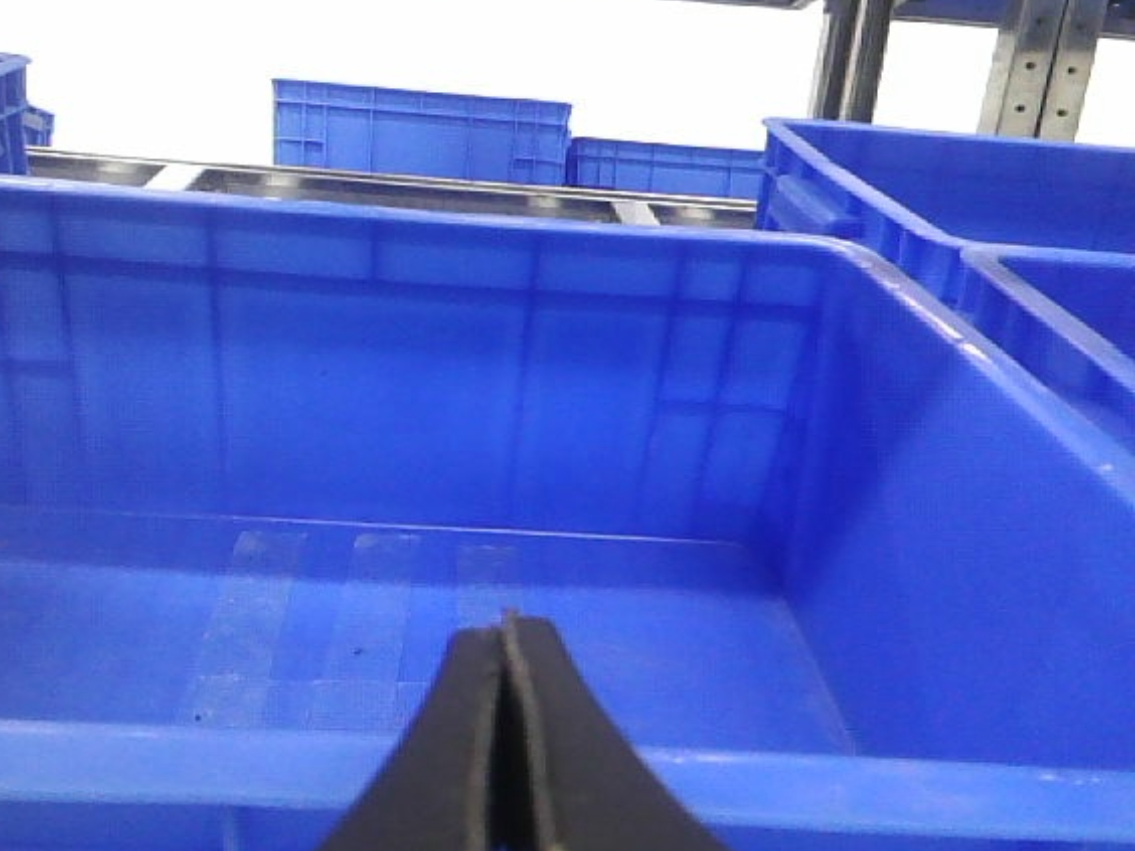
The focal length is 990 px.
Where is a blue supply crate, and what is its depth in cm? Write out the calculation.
Position in the image: (333, 127)
Edge pixels: (277, 121), (566, 145)
Size in pixels = √((566 − 277)² + (145 − 121)²) = 290 px
Physical size ≈ 42.2 cm
Depth = focal length × physical size ÷ size in pixels = 990 × 42.2 ÷ 290 = 144.1 cm
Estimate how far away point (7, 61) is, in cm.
67.9
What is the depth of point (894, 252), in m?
0.496
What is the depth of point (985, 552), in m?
0.312
